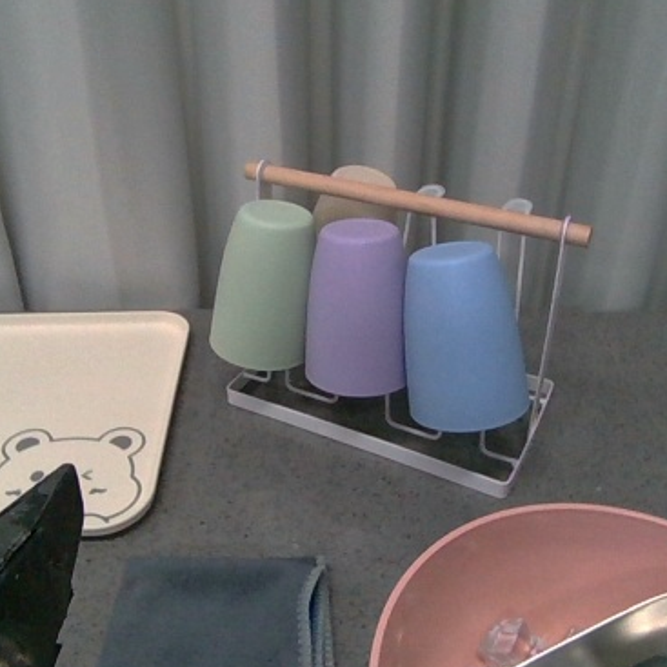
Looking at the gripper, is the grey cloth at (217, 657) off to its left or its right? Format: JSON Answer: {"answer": "left"}
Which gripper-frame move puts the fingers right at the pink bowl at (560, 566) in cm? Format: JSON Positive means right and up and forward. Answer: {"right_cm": 11.5, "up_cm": -20.6, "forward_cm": 16.6}
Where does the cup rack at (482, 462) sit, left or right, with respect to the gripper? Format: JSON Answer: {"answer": "right"}
